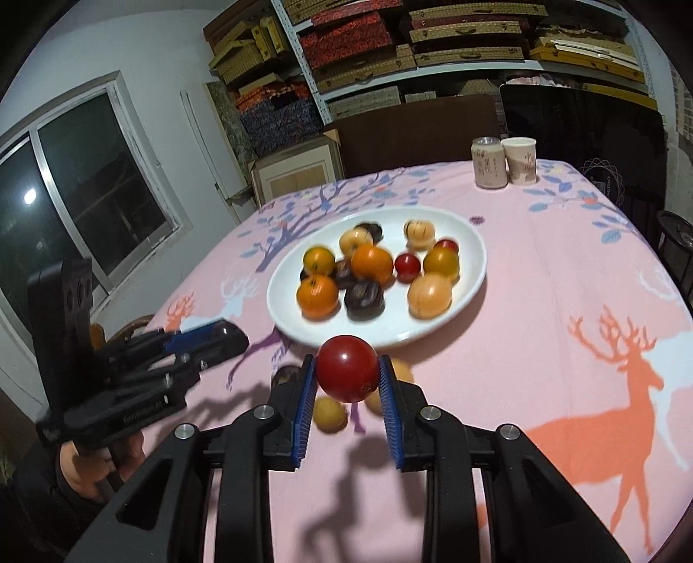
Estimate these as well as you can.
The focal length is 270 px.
What depth would a depth sensor at the camera report for pixel 353,121?
[A] 200 centimetres
[B] 117 centimetres
[C] 69 centimetres
[D] 40 centimetres
=> [B]
Kindly provide the distance between pixel 270,441 and pixel 445,151.
[A] 522 centimetres
[B] 136 centimetres
[C] 267 centimetres
[D] 70 centimetres
=> [B]
Who's closer to the camera, pixel 550,150 or pixel 387,485?
[A] pixel 550,150
[B] pixel 387,485
=> [B]
distance camera pixel 445,151
[A] 110 centimetres
[B] 204 centimetres
=> [A]
What's the distance from my viewpoint to pixel 270,441? Roughly is fine.
=> 7 centimetres
